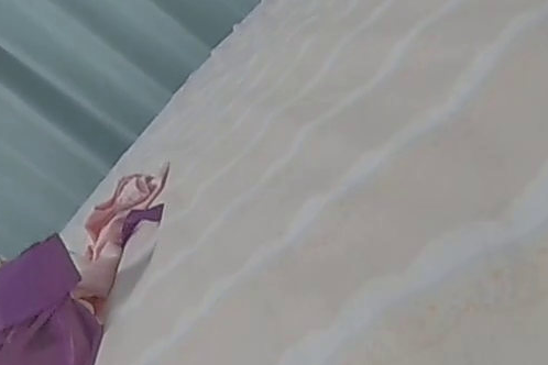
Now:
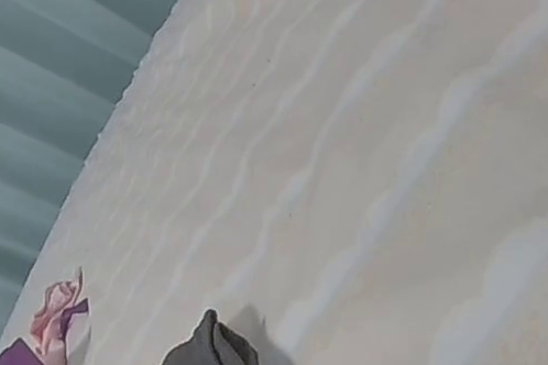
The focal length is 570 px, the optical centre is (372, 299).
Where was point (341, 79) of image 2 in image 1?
out of view
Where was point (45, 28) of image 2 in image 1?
out of view
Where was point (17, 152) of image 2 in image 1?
[143, 27]
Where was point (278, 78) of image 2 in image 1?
out of view
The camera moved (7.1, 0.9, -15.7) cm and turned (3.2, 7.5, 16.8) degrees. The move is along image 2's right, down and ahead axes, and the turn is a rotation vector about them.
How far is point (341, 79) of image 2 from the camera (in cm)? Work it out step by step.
In image 1: out of view, so can't triangulate
Depth ≈ 29.4 cm
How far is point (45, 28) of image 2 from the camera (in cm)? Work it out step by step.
In image 1: out of view, so can't triangulate
Depth ≈ 127.6 cm
